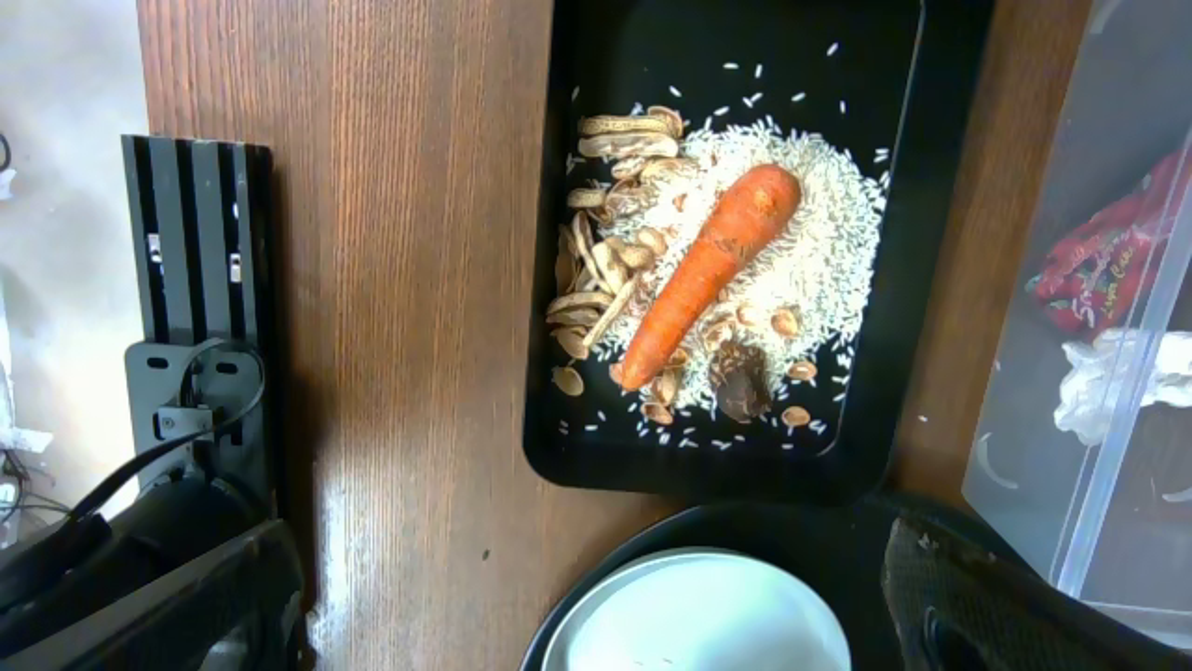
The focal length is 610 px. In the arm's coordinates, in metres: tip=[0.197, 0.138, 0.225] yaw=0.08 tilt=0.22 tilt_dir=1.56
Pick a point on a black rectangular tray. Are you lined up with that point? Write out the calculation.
Black rectangular tray: pixel (636, 47)
Where the gripper would land: (589, 298)
Gap right in the image ≈ 0.023 m
Gap up in the image ≈ 0.126 m
Image right, in the arm's axes = (cos(yaw), sin(yaw)) = (cos(0.08), sin(0.08)) = (0.997, 0.080)
Image up, in the arm's axes = (-sin(yaw), cos(yaw)) = (-0.080, 0.997)
Move = gap right × image right + gap up × image up = 0.023 × (0.997, 0.080) + 0.126 × (-0.080, 0.997) = (0.013, 0.127) m
New position = tip + move = (0.197, 0.138) + (0.013, 0.127) = (0.210, 0.265) m
Distance to move = √(0.013² + 0.127²) = 0.128 m
Lined up (within 0.02 m)? 0.128 ≥ 0.02, so no
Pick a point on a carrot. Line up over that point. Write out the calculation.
Carrot: pixel (758, 202)
Where the gripper would land: (589, 298)
Gap right in the image ≈ 0.081 m
Gap up in the image ≈ 0.052 m
Image right, in the arm's axes = (cos(yaw), sin(yaw)) = (cos(0.08), sin(0.08)) = (0.997, 0.080)
Image up, in the arm's axes = (-sin(yaw), cos(yaw)) = (-0.080, 0.997)
Move = gap right × image right + gap up × image up = 0.081 × (0.997, 0.080) + 0.052 × (-0.080, 0.997) = (0.077, 0.058) m
New position = tip + move = (0.197, 0.138) + (0.077, 0.058) = (0.274, 0.196) m
Distance to move = √(0.077² + 0.058²) = 0.096 m
Lined up before moving (within 0.02 m)? 0.096 ≥ 0.02, so no
